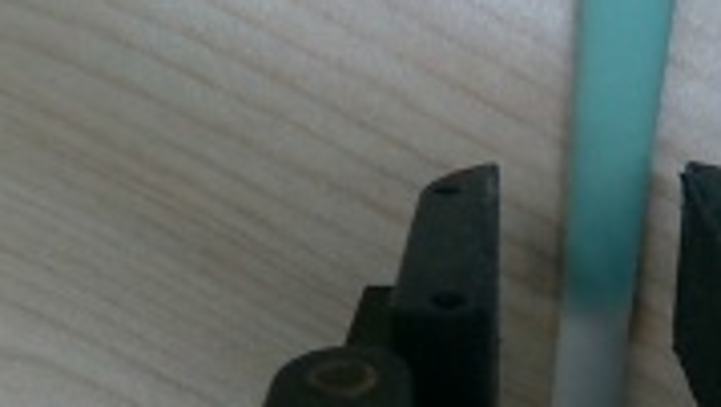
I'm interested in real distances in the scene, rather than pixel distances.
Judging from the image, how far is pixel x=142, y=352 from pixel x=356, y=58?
~2.0in
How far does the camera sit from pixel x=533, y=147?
Around 4.6in.
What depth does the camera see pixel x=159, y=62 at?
I'd estimate 4.9in.
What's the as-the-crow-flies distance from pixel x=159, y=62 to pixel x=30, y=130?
About 0.8in, straight-line.
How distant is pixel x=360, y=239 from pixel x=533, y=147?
1.1in
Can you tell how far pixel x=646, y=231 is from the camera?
4.5in from the camera.
